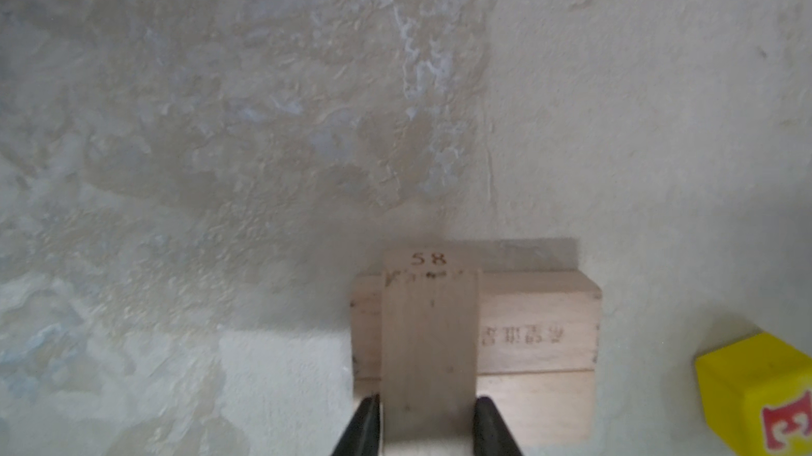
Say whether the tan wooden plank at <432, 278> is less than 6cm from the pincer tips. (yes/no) Yes.
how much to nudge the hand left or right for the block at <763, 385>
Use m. Just about 0.11m to the right.
